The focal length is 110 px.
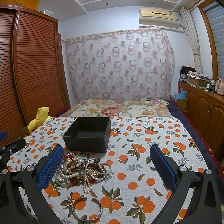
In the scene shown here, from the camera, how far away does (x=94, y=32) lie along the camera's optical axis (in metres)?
1.78

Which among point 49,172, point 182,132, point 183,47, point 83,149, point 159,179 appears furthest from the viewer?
point 183,47

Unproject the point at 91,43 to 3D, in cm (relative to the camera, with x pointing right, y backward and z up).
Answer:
(-40.9, -187.8, 144.1)

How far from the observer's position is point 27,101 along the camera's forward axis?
0.76 meters

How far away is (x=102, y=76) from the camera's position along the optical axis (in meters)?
2.13

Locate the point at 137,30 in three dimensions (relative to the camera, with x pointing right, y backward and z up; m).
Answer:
(0.541, -1.640, 1.650)

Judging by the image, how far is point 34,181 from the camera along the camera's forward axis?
0.05m

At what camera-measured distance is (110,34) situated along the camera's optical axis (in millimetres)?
1762

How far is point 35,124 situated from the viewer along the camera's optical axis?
577 millimetres

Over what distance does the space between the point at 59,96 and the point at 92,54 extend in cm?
124.7

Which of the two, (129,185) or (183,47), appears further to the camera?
(183,47)

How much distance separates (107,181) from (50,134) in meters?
0.32

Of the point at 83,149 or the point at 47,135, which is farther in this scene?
the point at 47,135

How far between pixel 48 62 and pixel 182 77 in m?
2.32

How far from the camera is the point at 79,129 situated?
399 millimetres

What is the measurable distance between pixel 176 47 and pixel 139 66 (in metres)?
0.96

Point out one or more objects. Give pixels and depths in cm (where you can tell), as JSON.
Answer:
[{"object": "wooden slatted wardrobe", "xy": [21, 77], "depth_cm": 65.4}, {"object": "silver cuff bracelet", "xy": [88, 209]}]

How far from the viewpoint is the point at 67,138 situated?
282mm
